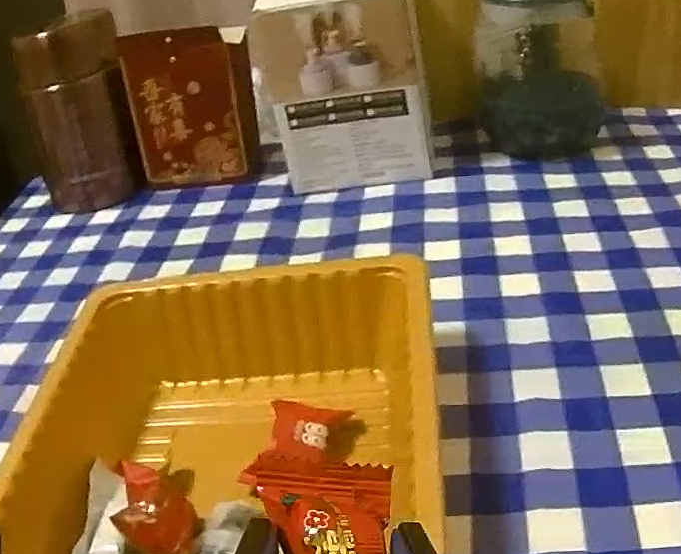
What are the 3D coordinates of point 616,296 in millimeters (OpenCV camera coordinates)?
(191, 11, 493)

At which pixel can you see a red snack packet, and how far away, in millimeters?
(337, 550), 136 millimeters

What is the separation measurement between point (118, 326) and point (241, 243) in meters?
0.193

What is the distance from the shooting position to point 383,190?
2.229 ft

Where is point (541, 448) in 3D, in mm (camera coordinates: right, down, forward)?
(108, 90, 382)

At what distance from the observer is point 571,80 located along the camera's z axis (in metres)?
0.639

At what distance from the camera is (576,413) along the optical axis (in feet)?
1.313

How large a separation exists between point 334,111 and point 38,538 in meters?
0.452

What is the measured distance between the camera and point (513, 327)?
0.479 metres

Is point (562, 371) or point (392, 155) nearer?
point (562, 371)

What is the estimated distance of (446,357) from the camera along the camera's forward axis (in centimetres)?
46.3

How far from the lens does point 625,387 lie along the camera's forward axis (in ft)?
1.357

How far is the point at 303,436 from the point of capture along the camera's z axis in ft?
1.255

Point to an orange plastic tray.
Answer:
(107, 360)

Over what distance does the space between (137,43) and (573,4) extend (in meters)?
0.400

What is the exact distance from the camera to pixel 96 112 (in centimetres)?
70.0

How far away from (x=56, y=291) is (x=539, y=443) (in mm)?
418

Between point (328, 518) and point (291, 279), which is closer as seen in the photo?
point (328, 518)
